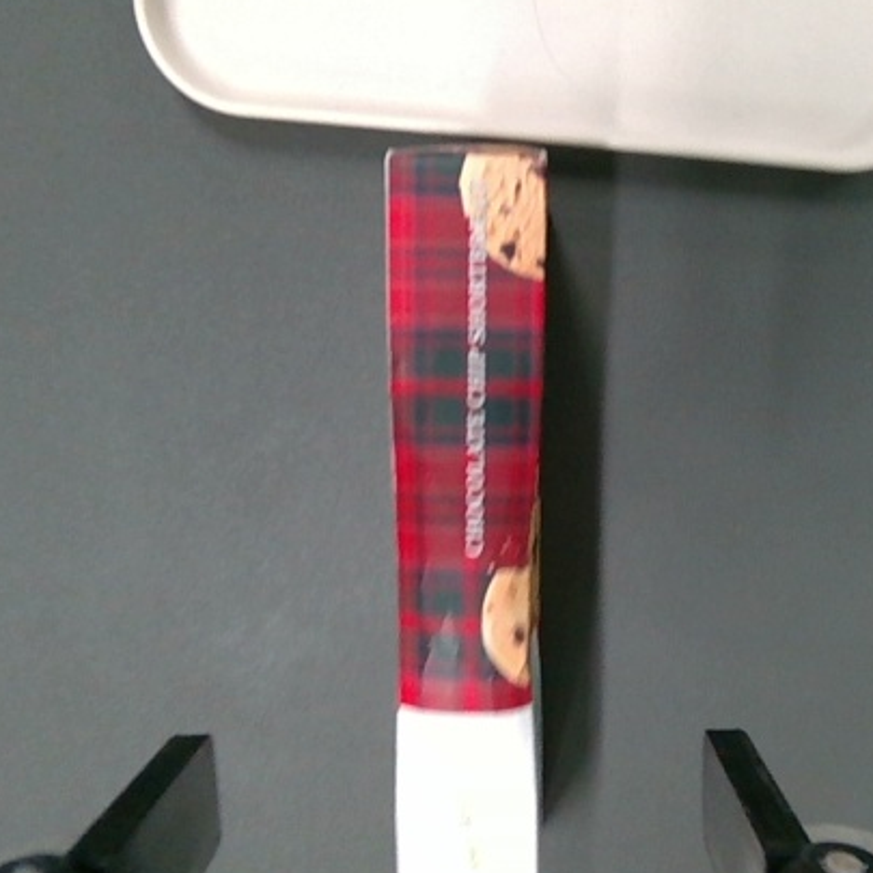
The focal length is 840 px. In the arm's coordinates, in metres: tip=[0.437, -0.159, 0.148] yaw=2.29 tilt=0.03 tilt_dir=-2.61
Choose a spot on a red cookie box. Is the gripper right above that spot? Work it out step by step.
Red cookie box: pixel (466, 544)
Spot straight below the gripper: (465, 644)
Error right in the image: about 0.000 m
Error up in the image: about 0.026 m
Image right, in the arm's axes = (cos(yaw), sin(yaw)) = (cos(2.29), sin(2.29)) = (-0.659, 0.752)
Image up, in the arm's axes = (-sin(yaw), cos(yaw)) = (-0.752, -0.659)
Move = error right * image right + error up * image up = 0.000 * (-0.659, 0.752) + 0.026 * (-0.752, -0.659) = (-0.020, -0.017) m
Target = tip + move = (0.437, -0.159) + (-0.020, -0.017) = (0.417, -0.176) m
Distance to move = sqrt((-0.020)^2 + (-0.017)^2) = 0.026 m
Lined up (within 0.02 m)? 0.026 >= 0.02, so no
